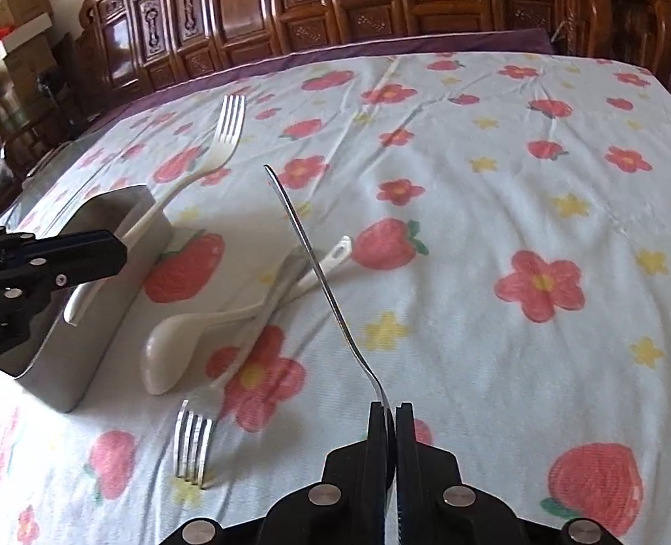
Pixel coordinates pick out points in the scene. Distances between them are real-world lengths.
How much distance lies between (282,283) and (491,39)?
3.305 feet

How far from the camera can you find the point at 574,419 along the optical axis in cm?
15.8

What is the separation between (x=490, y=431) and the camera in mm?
169

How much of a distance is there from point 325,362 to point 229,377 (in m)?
0.058

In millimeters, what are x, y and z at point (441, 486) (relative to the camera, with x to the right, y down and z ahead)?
(23, 47, 78)

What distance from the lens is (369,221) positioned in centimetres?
29.6

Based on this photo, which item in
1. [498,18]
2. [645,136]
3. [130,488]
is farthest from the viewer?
[498,18]

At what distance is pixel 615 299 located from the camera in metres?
0.195

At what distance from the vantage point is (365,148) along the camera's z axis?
37.5 centimetres

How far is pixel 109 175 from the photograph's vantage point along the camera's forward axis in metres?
0.573

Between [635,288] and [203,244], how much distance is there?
331 millimetres

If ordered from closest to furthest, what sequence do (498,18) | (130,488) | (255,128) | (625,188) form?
(130,488), (625,188), (255,128), (498,18)

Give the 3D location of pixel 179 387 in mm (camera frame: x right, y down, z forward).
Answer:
(-102, 71, 239)

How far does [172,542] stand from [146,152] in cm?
63.3

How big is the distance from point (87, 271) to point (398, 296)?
0.173m

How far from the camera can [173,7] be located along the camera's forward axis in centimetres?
127.5

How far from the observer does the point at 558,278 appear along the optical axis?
218 mm

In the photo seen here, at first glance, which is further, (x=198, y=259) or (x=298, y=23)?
(x=298, y=23)

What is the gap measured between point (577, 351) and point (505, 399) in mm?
50

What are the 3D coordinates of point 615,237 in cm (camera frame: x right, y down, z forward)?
(18.9, -2.9, 22.7)

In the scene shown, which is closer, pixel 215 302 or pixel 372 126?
pixel 215 302

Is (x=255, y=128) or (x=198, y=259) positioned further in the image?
(x=255, y=128)

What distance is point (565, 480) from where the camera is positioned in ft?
0.461
